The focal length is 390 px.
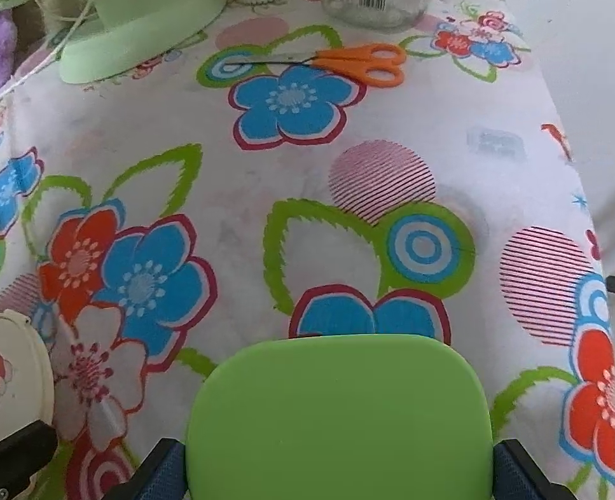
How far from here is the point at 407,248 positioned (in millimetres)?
178

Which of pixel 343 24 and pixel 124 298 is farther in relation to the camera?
pixel 343 24

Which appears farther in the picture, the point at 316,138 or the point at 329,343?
the point at 316,138

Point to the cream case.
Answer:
(3, 391)

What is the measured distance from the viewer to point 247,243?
0.187 meters

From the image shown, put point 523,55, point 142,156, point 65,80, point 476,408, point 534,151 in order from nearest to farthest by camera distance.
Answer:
1. point 476,408
2. point 534,151
3. point 142,156
4. point 523,55
5. point 65,80

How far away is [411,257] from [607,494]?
14.9cm

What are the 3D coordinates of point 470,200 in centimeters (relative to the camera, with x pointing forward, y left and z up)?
(19.0, -8.3, 2.8)

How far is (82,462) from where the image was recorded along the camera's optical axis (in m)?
0.142

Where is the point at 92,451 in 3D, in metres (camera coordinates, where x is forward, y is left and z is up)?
(0.144, 0.103, -0.086)

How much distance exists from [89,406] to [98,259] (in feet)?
0.259

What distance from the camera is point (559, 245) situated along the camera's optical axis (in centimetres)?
17.4

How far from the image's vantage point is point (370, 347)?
109 millimetres

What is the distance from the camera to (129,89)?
271mm

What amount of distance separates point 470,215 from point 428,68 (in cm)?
12.9

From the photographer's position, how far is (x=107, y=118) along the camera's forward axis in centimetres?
25.5

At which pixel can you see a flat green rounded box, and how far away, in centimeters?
(340,448), 9.7 centimeters

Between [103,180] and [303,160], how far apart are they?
125 mm

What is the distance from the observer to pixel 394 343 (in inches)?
4.31
